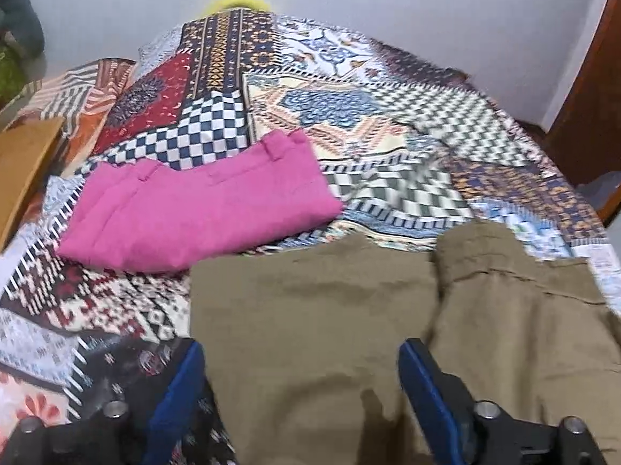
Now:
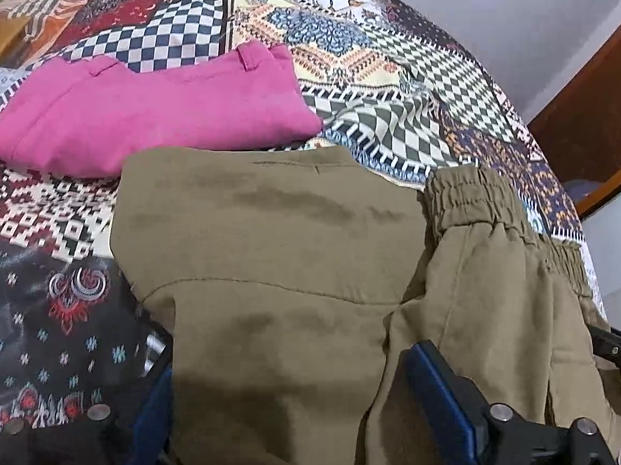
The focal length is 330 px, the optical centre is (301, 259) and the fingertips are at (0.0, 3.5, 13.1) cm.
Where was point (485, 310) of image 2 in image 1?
[485, 351]
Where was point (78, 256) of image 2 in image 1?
[164, 337]
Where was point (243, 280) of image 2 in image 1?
[292, 358]
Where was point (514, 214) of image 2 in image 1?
[510, 257]
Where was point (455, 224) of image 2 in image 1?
[458, 278]
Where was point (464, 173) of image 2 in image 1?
[463, 233]
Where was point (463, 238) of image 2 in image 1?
[465, 291]
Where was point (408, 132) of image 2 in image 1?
[419, 191]
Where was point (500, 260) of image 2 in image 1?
[497, 304]
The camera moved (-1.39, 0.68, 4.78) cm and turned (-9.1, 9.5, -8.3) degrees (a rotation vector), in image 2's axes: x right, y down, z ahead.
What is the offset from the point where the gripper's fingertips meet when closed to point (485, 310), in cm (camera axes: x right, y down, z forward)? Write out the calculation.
Match in image 1: (485, 351)
Lens distortion: large, but it mostly cancels out here
With the camera's turn undone = (485, 351) rotated by (9.1, -9.5, 8.3) degrees = (404, 311)
Shift in x = 404 - 485 = -81 px
Pixels from centre = 404 - 301 = 103 px
Depth = (focal length * move right - pixels from centre * move ahead) / shift = (330 * (-1.39) - 103 * 4.78) / (-81) = (-458.7 - 492.34) / (-81) = -951.04 / (-81) = 11.7 cm
Right of the camera ≈ 7.4 cm
Down from the camera ≈ 2.1 cm
Offset = (right, down, depth) - fingertips = (7.4, 2.1, 11.7) - (0.0, 3.5, 13.1) = (7.4, -1.4, -1.4) cm
Would closing now pinch that exact spot? no
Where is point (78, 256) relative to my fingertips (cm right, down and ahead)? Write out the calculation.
Match in image 1: (164, 337)
Lens distortion: too large to triangulate
Depth by eye ≈ 14.6 cm
Right of the camera ≈ -11.8 cm
Down from the camera ≈ -0.2 cm
Offset = (right, down, depth) - fingertips = (-11.8, -0.2, 14.6) - (0.0, 3.5, 13.1) = (-11.8, -3.7, 1.5) cm
Would closing now pinch that exact spot? no
